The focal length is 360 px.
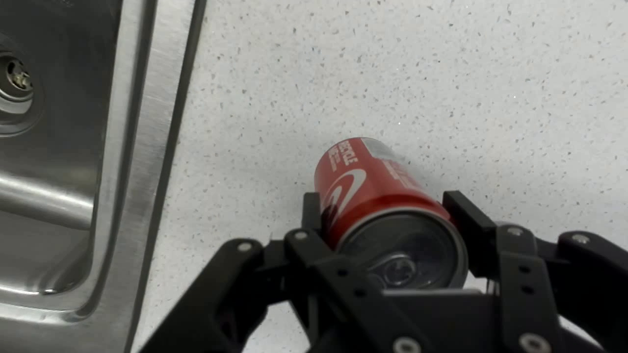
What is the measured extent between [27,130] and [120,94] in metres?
0.230

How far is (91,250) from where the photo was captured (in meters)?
0.290

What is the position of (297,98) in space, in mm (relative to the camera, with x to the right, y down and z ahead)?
(-13, -55, 252)

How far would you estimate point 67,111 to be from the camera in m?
0.375

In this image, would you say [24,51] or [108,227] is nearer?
[108,227]

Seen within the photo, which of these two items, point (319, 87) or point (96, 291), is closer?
point (319, 87)

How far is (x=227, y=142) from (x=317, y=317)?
0.596 ft

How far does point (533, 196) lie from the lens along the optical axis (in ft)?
0.967

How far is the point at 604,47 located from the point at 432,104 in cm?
12.1

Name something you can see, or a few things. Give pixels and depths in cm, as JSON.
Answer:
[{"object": "can", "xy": [377, 184], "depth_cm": 15.0}]

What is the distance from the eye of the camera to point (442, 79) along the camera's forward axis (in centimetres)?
25.2

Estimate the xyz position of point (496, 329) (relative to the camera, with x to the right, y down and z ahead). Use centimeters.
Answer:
(4.1, 3.5, 8.2)

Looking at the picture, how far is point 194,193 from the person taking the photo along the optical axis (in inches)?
10.90

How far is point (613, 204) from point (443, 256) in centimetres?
25.4

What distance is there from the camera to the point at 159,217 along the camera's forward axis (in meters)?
0.279

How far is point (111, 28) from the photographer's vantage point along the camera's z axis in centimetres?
34.0

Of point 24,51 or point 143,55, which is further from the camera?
point 24,51

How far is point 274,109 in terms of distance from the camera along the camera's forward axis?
0.254 m
